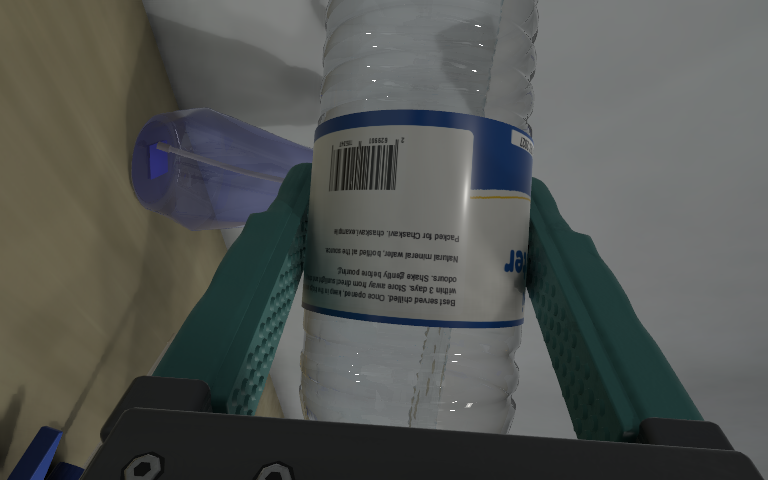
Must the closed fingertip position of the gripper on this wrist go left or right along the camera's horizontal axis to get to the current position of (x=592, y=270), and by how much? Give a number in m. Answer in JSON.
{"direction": "right", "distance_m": 0.038}

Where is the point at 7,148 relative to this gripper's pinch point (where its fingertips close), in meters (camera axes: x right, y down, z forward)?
(-0.187, -0.026, 0.059)

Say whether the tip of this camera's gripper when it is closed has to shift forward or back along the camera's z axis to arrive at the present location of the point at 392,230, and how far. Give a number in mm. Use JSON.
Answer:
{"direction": "back", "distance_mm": 56}

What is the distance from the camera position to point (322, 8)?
301mm

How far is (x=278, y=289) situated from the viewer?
10.9cm

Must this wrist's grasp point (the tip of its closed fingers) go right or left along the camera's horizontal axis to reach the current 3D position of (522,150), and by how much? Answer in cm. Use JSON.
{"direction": "right", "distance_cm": 2.4}

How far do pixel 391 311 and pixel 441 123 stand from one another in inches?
1.75

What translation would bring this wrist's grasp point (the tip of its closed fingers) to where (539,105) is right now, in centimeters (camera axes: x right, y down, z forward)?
(9.7, -7.7, 16.8)

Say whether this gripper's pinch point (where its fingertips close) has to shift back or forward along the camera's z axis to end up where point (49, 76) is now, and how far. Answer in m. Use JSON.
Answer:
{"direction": "forward", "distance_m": 0.078}

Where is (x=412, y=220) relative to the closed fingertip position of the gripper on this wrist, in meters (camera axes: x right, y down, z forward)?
(-0.004, 0.012, -0.057)

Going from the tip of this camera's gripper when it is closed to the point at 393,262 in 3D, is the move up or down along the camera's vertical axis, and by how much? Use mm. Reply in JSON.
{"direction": "down", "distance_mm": 22}

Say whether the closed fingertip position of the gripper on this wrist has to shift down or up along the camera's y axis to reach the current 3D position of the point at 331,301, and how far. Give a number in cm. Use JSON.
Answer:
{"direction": "down", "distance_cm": 3.1}

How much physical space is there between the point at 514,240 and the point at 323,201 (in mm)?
49

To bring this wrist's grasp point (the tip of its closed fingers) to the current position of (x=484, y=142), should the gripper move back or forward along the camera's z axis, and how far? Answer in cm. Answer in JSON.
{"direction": "back", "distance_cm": 5.4}

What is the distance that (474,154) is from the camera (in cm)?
11.2

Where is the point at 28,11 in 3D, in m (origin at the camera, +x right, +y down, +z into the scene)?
(-0.166, -0.107, 0.226)

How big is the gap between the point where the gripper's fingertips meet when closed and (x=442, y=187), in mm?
57

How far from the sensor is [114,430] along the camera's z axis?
60 mm

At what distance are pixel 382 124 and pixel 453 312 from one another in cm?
4.6

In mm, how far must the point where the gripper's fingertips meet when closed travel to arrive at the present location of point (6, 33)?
201
